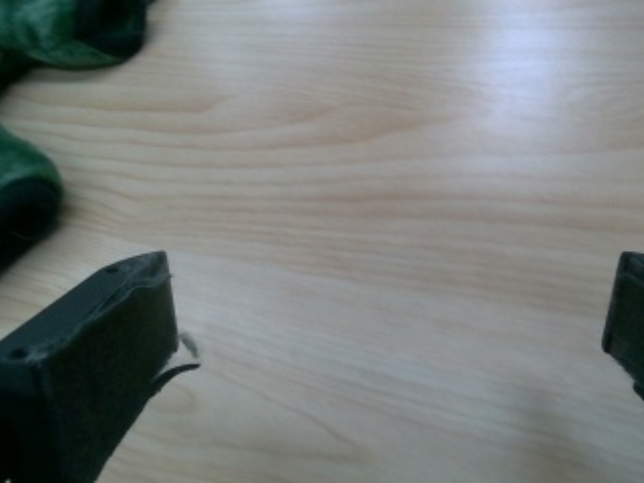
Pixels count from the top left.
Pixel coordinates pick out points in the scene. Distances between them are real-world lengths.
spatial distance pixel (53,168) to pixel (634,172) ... 22.0 centimeters
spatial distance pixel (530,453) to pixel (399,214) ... 8.3 centimeters
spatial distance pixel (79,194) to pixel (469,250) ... 15.6 centimeters
